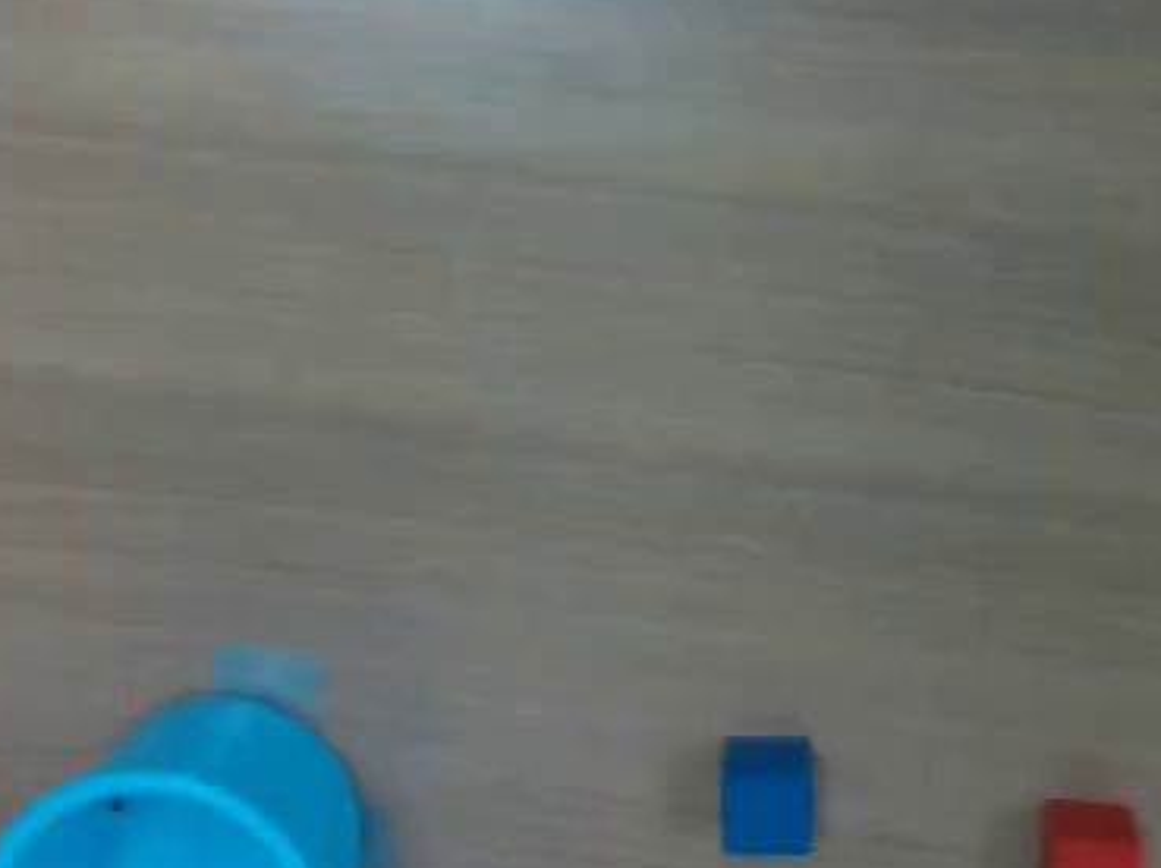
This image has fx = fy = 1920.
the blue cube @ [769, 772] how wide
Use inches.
1.0 in

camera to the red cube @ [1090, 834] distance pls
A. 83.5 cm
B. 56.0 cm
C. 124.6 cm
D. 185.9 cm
B

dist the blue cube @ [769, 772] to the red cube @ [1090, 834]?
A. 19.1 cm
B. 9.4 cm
B

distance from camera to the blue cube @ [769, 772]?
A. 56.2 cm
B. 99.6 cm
A

